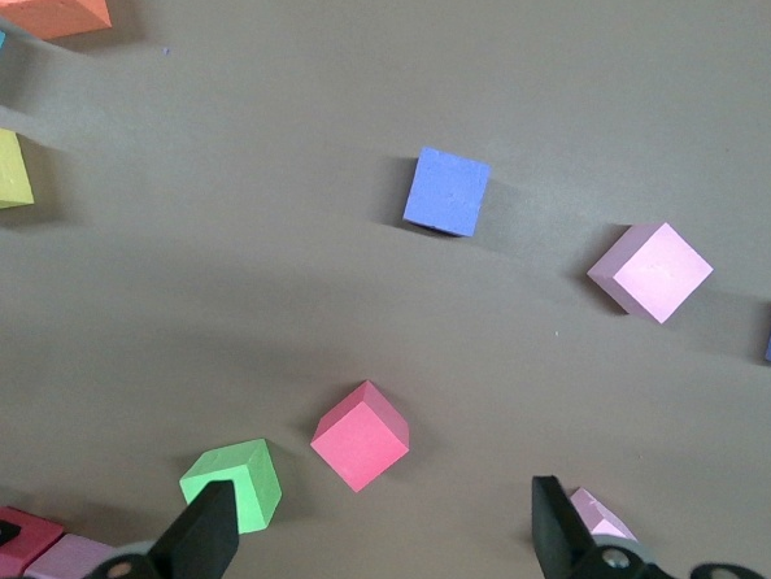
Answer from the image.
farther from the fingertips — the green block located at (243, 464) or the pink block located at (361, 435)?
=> The green block
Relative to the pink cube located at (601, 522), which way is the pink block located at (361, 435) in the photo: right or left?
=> Left
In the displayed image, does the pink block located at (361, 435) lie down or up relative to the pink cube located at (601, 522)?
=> Up
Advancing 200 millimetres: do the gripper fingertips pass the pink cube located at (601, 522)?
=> Nope
